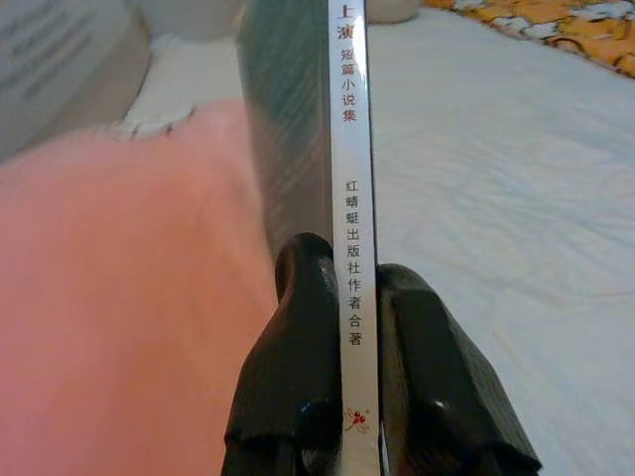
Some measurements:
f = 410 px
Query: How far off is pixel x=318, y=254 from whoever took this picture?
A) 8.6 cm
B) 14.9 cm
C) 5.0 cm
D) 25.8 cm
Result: A) 8.6 cm
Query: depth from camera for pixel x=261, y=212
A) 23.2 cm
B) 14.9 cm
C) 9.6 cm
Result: A) 23.2 cm
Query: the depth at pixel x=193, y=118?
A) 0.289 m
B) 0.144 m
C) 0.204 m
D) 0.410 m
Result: A) 0.289 m
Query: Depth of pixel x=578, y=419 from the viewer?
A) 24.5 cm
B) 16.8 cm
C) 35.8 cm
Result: A) 24.5 cm
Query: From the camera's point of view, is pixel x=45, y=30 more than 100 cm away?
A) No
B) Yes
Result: A) No
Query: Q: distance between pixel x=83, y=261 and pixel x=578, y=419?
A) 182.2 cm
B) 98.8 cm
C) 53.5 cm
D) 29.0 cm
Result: D) 29.0 cm
